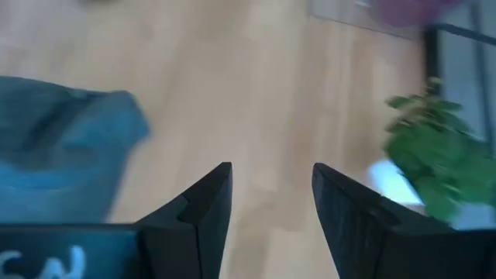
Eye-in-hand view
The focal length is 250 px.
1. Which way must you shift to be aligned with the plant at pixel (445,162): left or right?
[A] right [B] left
A
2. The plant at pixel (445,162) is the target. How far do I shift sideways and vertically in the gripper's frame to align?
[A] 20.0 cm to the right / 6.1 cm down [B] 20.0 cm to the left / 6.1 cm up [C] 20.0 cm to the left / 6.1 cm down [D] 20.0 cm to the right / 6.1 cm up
A
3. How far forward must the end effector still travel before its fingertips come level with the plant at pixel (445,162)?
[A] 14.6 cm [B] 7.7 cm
A
